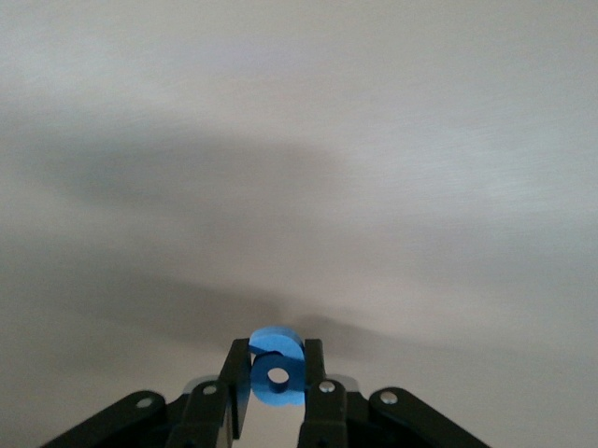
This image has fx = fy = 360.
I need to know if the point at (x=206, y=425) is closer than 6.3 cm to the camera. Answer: no
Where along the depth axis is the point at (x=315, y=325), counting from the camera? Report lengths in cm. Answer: Approximately 18.7 cm.
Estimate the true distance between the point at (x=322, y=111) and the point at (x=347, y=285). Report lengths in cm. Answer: Approximately 8.6 cm.
